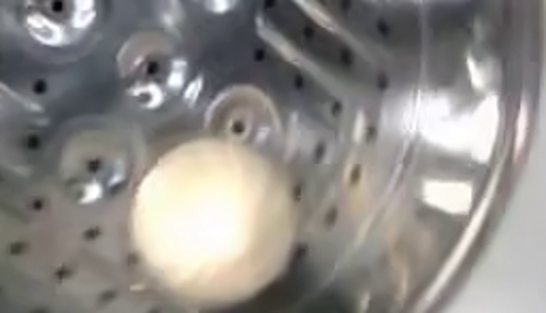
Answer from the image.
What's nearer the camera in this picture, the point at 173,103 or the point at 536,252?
The point at 173,103.
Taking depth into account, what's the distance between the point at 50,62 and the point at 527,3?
8.8 inches.
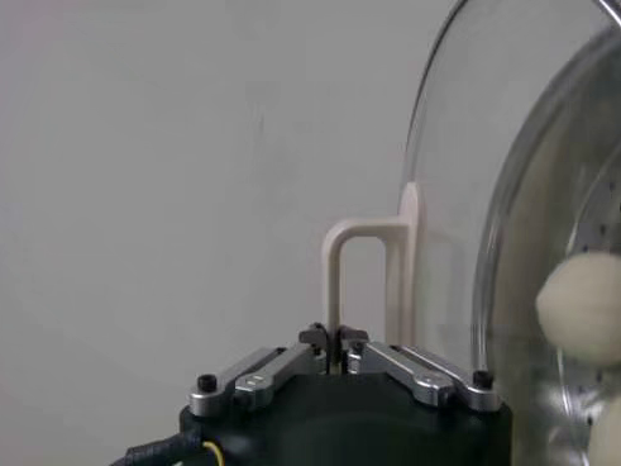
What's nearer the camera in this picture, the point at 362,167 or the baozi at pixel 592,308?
The baozi at pixel 592,308.
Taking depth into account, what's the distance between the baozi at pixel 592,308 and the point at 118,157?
21.1 inches.
